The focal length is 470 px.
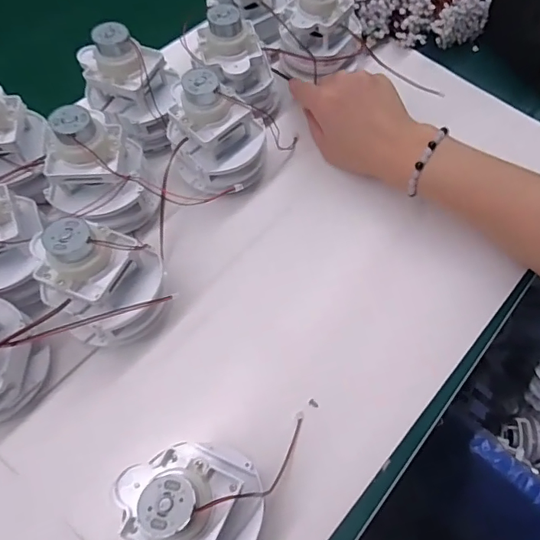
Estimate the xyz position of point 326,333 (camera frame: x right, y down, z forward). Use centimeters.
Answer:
(4.7, 4.9, 36.7)

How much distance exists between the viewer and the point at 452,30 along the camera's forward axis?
432mm

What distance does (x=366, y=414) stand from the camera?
0.35m

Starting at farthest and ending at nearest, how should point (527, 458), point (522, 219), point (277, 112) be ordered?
point (527, 458)
point (277, 112)
point (522, 219)

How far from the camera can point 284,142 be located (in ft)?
1.32

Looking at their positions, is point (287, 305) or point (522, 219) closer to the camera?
point (522, 219)

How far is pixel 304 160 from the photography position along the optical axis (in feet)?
1.29

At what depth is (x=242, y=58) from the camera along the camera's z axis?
36.6 centimetres

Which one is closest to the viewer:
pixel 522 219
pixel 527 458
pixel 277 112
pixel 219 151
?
pixel 522 219

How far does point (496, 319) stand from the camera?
1.047ft

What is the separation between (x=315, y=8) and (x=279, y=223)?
17.6 cm

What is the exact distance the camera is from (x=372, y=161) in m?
0.36

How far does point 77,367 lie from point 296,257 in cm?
16.6

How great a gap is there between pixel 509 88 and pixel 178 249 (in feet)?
1.11

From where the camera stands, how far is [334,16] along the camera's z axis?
0.38 meters

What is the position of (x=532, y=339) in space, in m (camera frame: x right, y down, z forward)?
(0.398, 0.104, 0.660)

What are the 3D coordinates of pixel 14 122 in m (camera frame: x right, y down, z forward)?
(-0.168, -0.099, 0.348)

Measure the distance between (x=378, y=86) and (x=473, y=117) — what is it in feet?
0.48

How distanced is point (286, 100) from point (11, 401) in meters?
0.30

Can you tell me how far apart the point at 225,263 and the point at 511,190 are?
0.21 metres

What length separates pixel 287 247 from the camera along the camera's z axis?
368mm

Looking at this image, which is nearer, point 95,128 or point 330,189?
point 95,128

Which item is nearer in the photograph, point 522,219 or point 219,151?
point 522,219
